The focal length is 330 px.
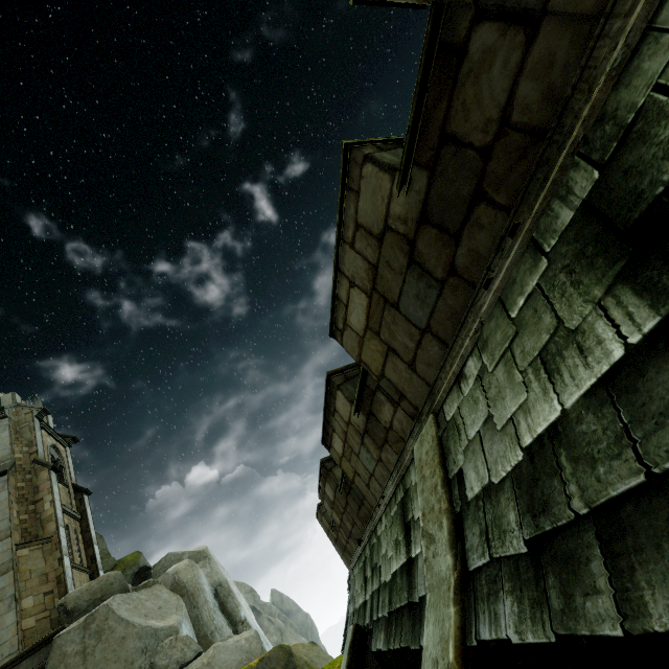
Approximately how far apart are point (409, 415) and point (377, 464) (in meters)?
1.83

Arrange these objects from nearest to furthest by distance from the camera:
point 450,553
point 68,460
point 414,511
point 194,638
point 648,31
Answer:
point 648,31 < point 450,553 < point 414,511 < point 194,638 < point 68,460

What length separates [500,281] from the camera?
2166 millimetres

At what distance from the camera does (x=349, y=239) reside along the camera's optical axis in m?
3.72

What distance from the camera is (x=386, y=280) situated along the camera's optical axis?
349 cm

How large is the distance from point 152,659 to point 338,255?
18.2m

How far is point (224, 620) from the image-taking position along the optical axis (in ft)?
64.3

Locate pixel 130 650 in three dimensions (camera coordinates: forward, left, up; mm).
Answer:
(13430, 8205, -12695)

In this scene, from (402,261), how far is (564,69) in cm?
170

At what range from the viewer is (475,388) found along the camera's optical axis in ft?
8.23

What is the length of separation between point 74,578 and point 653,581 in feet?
86.6

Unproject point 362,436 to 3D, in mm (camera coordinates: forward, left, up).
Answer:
(5648, -468, -1721)

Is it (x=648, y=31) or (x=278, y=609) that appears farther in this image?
(x=278, y=609)

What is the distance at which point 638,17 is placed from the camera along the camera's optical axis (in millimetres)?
1268

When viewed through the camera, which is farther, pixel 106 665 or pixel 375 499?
pixel 106 665

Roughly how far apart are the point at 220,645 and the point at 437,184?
1883 cm

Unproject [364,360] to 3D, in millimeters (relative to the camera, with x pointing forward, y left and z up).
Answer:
(4539, -404, -348)

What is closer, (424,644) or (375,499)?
(424,644)

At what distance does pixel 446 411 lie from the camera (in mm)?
3004

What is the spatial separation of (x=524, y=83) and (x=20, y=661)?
2326 cm

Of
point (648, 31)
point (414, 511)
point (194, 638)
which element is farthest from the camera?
point (194, 638)

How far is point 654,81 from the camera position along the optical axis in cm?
121

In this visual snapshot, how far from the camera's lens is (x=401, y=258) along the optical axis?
316cm
